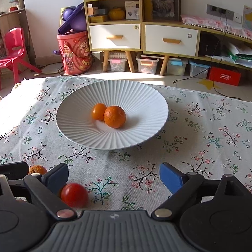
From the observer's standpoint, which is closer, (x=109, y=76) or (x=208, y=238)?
(x=208, y=238)

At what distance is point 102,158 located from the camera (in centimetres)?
25.9

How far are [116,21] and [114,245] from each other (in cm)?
116.5

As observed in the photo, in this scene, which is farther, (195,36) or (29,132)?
(195,36)

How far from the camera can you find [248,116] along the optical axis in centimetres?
34.2

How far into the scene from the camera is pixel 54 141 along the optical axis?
0.287 m

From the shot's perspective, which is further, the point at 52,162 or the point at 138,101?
the point at 138,101

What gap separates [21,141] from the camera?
0.287m

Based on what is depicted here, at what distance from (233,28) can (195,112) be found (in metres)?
1.019

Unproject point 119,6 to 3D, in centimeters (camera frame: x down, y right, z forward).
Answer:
(-89.1, -3.1, 100.8)

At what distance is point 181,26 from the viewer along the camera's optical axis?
886 millimetres

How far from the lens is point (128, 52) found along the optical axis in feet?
3.632

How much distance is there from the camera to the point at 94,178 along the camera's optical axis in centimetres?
23.5

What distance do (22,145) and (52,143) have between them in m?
0.068

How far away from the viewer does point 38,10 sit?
1.126m

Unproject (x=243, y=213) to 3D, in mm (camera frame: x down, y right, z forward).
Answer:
(35, 49, 48)

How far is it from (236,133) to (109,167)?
275 millimetres
